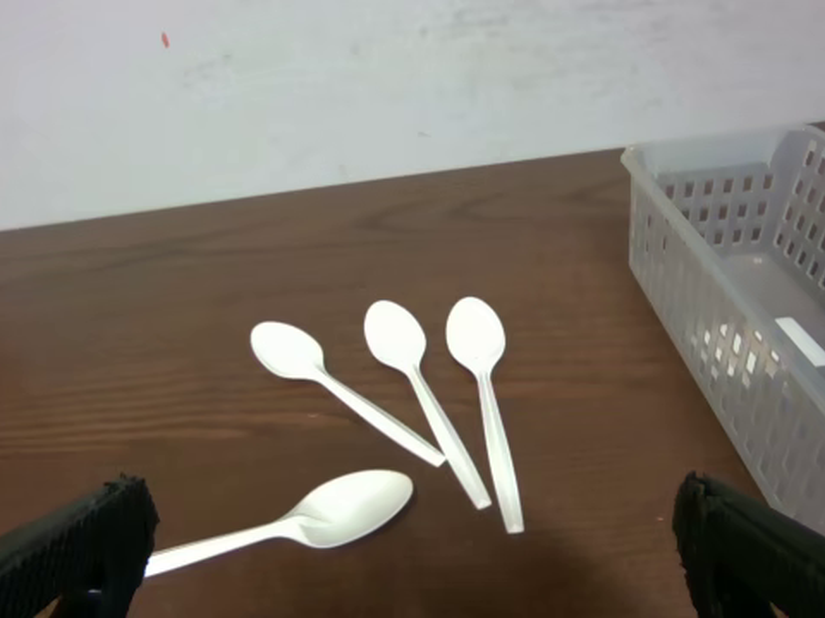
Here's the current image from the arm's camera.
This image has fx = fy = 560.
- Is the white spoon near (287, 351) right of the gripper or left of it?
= left
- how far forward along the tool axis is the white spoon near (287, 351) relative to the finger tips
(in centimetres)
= 25.2
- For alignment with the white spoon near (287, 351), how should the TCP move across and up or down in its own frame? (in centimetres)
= left by 8.0; down by 11.7
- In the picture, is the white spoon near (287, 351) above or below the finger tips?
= above
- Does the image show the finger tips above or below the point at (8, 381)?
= below
